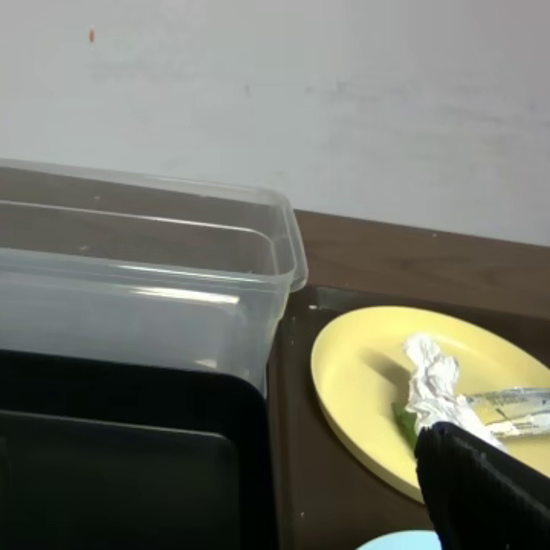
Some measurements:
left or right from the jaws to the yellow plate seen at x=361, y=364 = right
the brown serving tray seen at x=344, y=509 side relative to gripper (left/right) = right
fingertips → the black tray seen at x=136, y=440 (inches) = 8.2
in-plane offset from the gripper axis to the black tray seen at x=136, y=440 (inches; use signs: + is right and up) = -1.7, -5.6
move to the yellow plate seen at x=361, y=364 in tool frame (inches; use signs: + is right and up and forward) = 4.4, -5.8, 9.1
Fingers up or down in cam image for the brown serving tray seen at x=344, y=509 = down
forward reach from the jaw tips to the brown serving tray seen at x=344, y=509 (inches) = 4.5
